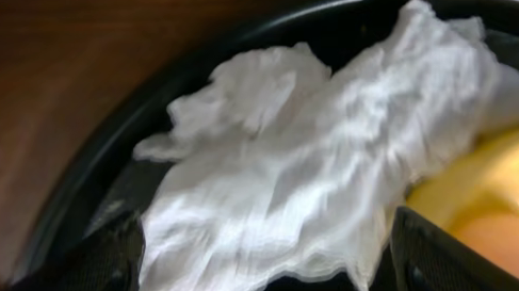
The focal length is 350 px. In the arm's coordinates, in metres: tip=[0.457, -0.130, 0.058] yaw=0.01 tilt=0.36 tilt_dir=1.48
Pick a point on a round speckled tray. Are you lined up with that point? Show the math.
Round speckled tray: pixel (110, 183)
Spot straight below the gripper: (264, 194)
Error right in the picture ≈ -0.068 m
Error up in the picture ≈ -0.007 m (measured in the arm's xy plane; from this camera angle, the point appears above the landing spot)
Picture right, in the arm's axes = (cos(yaw), sin(yaw)) = (cos(0.01), sin(0.01)) = (1.000, 0.010)
Picture up, in the arm's axes = (-sin(yaw), cos(yaw)) = (-0.010, 1.000)
Move = error right × picture right + error up × picture up = -0.068 × (1.000, 0.010) + (-0.007) × (-0.010, 1.000) = (-0.068, -0.008) m
New position = tip + move = (0.457, -0.130) + (-0.068, -0.008) = (0.389, -0.138) m
Length of the move = √((-0.068)² + (-0.008)²) = 0.068 m
Lined up (within 0.02 m)? 0.068 ≥ 0.02, so no
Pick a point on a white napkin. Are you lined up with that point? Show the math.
White napkin: pixel (306, 147)
Spot straight below the gripper: (264, 194)
Error right in the picture ≈ 0.014 m
Error up in the picture ≈ 0.018 m
Picture right, in the arm's axes = (cos(yaw), sin(yaw)) = (cos(0.01), sin(0.01)) = (1.000, 0.010)
Picture up, in the arm's axes = (-sin(yaw), cos(yaw)) = (-0.010, 1.000)
Move = error right × picture right + error up × picture up = 0.014 × (1.000, 0.010) + 0.018 × (-0.010, 1.000) = (0.014, 0.018) m
New position = tip + move = (0.457, -0.130) + (0.014, 0.018) = (0.471, -0.112) m
Length of the move = √(0.014² + 0.018²) = 0.023 m
Lined up (within 0.02 m)? 0.023 ≥ 0.02, so no
